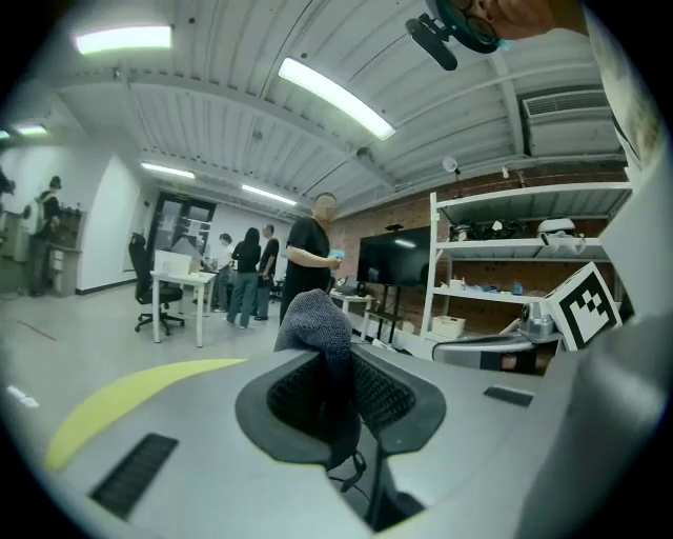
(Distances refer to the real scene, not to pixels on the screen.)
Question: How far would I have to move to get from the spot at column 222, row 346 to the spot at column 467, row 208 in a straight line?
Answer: 3.11 m.

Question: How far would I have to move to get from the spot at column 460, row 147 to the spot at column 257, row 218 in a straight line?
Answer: 5.31 m.

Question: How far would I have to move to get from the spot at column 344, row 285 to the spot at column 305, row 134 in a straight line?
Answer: 2.47 m.

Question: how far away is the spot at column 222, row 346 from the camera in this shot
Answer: 1.53 m.

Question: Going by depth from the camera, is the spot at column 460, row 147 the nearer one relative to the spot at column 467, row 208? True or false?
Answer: False.

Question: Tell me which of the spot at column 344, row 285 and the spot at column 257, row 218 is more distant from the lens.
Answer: The spot at column 257, row 218.

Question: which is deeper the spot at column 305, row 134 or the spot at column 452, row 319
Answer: The spot at column 305, row 134.

